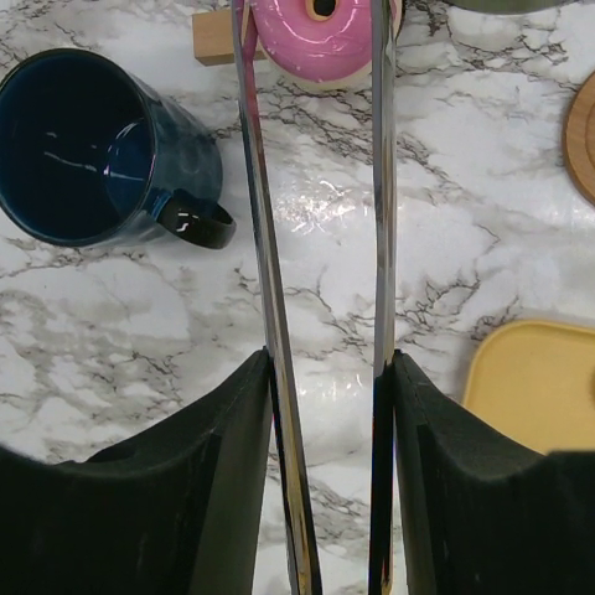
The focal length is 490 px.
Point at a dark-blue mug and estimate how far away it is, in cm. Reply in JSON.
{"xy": [73, 149], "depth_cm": 26.7}
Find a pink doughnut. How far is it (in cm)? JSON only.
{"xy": [326, 44], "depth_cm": 20.3}
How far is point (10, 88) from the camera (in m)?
0.223
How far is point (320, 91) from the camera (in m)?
0.285
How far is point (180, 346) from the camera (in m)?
0.315
